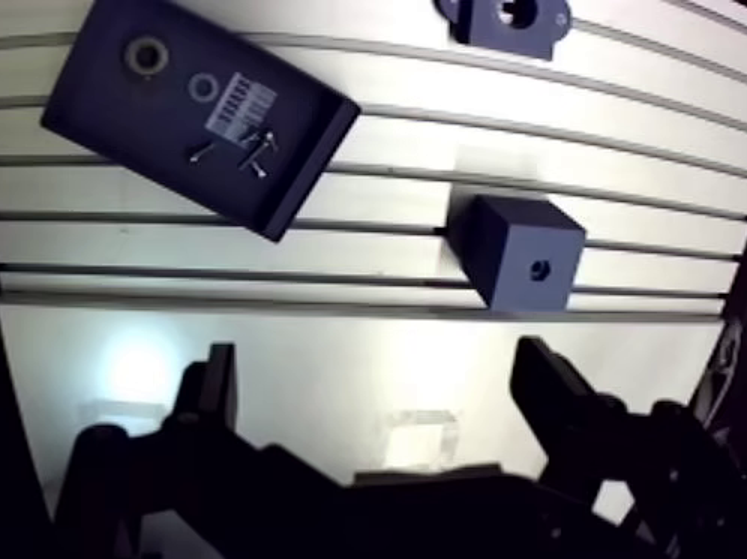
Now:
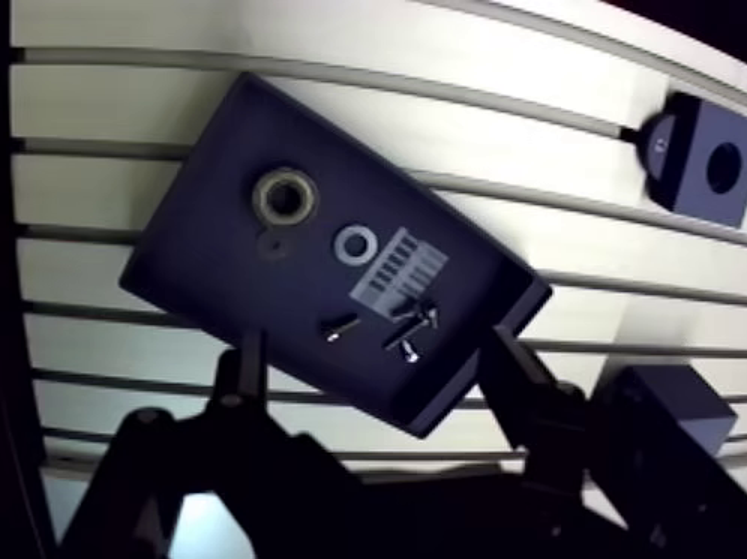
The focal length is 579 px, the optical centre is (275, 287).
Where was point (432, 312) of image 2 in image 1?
[269, 135]
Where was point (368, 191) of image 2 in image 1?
[208, 47]
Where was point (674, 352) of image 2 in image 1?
[525, 187]
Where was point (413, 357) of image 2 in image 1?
[261, 173]
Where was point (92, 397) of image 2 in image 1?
[31, 230]
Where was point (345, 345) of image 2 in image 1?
[207, 167]
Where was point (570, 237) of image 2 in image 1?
[385, 75]
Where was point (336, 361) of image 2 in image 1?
[203, 181]
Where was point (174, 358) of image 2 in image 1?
[87, 190]
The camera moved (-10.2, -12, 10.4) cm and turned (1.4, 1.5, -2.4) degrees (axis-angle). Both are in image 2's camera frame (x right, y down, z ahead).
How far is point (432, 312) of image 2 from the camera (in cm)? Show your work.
Match in image 1: (269, 135)
Lens distortion: small
With the camera's turn undone = (269, 135) rotated by (-1.4, -1.5, 2.4) degrees = (260, 150)
Parallax in x = 260 - 432 = -172 px
Pixels from centre = 260 - 275 = -15 px
Depth = (focal length * move right - pixels from centre * move ahead) / parallax = (579 * (-10.2) - (-15) * 10.4) / (-172) = (-5905.8 - (-156)) / (-172) = -5749.8 / (-172) = 33.4 cm
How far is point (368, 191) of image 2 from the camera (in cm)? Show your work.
Match in image 1: (208, 47)
Lens distortion: too large to triangulate
Depth by eye: about 30.0 cm
